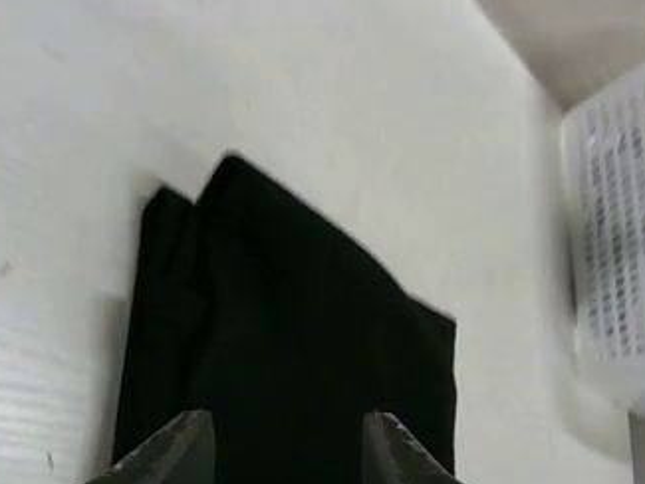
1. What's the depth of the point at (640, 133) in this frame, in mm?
About 703 mm.
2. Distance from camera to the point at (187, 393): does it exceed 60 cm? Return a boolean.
False
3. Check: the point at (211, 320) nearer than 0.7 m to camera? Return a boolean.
True
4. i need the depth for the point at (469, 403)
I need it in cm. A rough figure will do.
About 50 cm.
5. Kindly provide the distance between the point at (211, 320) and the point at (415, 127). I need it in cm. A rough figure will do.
About 26 cm.
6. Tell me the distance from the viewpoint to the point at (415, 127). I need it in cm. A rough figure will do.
About 52 cm.
